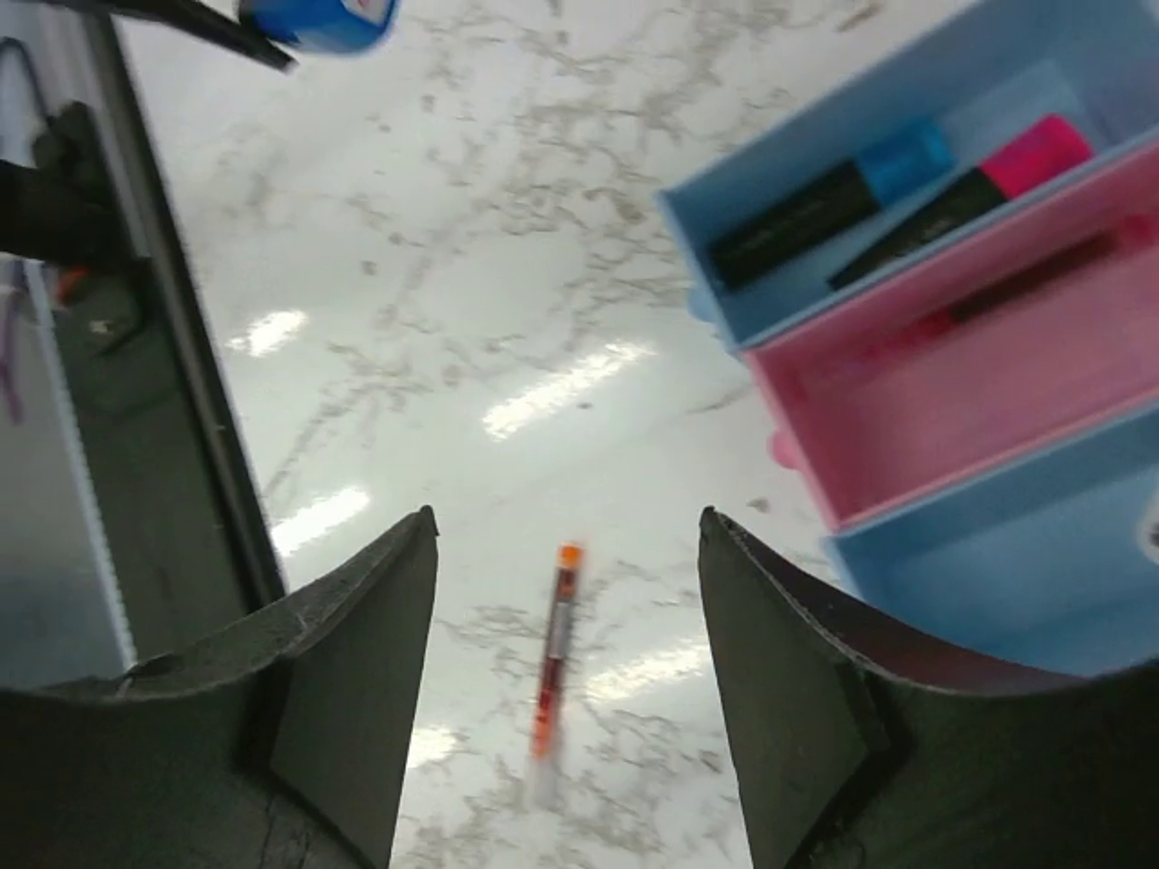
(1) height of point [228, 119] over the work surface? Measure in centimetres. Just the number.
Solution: 0.0
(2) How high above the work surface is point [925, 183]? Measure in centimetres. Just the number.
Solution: 1.5
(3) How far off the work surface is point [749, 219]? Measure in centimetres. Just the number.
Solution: 1.5
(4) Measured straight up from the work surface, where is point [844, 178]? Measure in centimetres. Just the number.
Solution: 2.0
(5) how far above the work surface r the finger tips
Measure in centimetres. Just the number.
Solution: 21.0
